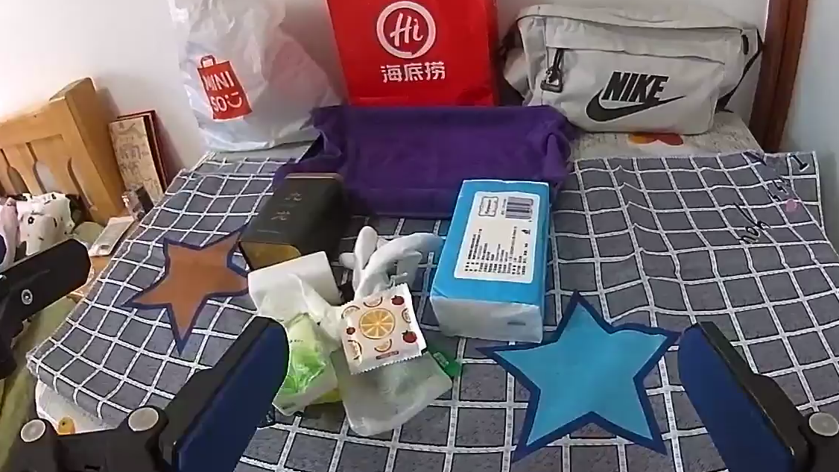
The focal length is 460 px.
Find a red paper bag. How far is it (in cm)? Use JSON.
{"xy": [410, 7], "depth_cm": 59.0}
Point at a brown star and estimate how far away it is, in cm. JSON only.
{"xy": [199, 274], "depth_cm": 45.5}
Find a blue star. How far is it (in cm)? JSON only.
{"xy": [588, 374], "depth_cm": 34.1}
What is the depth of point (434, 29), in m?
0.607
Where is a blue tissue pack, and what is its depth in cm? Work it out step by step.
Position in the image: (489, 280)
Endpoints: (440, 255), (546, 263)
Span in the image = sqrt((546 - 440)**2 + (263 - 255)**2) = 106 px
Real span ~ 9.0 cm
Distance = focal length * real span / span in the image = 460 * 9.0 / 106 = 39.1 cm
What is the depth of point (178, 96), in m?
0.817
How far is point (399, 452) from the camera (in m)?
0.300
